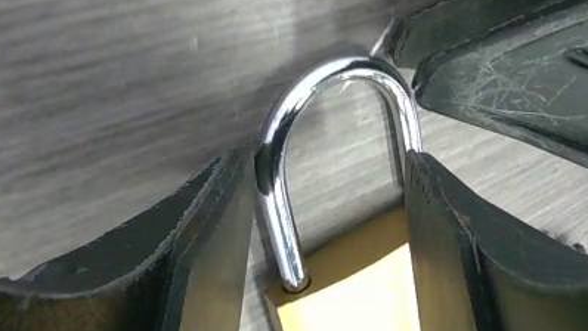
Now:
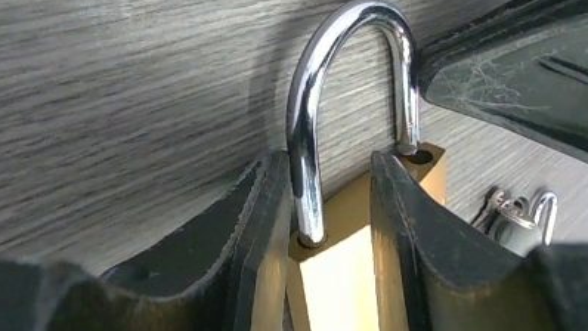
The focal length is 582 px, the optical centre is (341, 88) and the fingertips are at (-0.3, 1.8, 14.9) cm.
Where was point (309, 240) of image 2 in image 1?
[290, 285]
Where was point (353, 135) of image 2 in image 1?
[353, 188]
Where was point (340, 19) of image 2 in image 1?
[322, 69]
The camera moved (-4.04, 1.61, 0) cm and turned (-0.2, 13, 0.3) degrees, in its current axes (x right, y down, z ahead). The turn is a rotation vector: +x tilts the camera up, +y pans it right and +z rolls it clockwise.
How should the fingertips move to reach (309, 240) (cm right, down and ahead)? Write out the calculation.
Match in image 1: (290, 285)
Lens distortion: small
With the camera's turn undone = (290, 285) rotated by (0.2, -13, -0.3) degrees = (153, 293)
Shift in x = 153 - 309 = -156 px
Pixels from centre = 153 - 341 = -188 px
Depth = (focal length × move right - pixels from centre × move ahead) / shift = (582 × (-4.04) - (-188) × 0) / (-156) = (-2351.28 - 0) / (-156) = -2351.28 / (-156) = 15.1 cm
Right of the camera = (x - centre x) × depth / focal length = (309 - 341) × 15.1 / 582 = -0.8 cm
Down from the camera = (y - centre y) × depth / focal length = (240 - 88) × 15.1 / 582 = 3.9 cm
From the fingertips = (right, down, depth) - fingertips = (-0.8, 3.9, 15.1) - (-0.3, 1.8, 14.9) = (-0.5, 2.1, 0.2) cm
Would closing now pinch that exact spot? maybe
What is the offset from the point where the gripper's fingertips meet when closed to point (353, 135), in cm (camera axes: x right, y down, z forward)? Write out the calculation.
Match in image 1: (353, 188)
Lens distortion: small
With the camera's turn undone = (353, 188) rotated by (0.2, -13, -0.3) degrees = (220, 188)
Shift in x = 220 - 353 = -133 px
Pixels from centre = 220 - 341 = -121 px
Depth = (focal length × move right - pixels from centre × move ahead) / shift = (582 × (-4.04) - (-121) × 0) / (-133) = (-2351.28 - 0) / (-133) = -2351.28 / (-133) = 17.7 cm
Right of the camera = (x - centre x) × depth / focal length = (353 - 341) × 17.7 / 582 = 0.4 cm
Down from the camera = (y - centre y) × depth / focal length = (135 - 88) × 17.7 / 582 = 1.4 cm
From the fingertips = (right, down, depth) - fingertips = (0.4, 1.4, 17.7) - (-0.3, 1.8, 14.9) = (0.7, -0.4, 2.8) cm
Would closing now pinch that exact spot? no
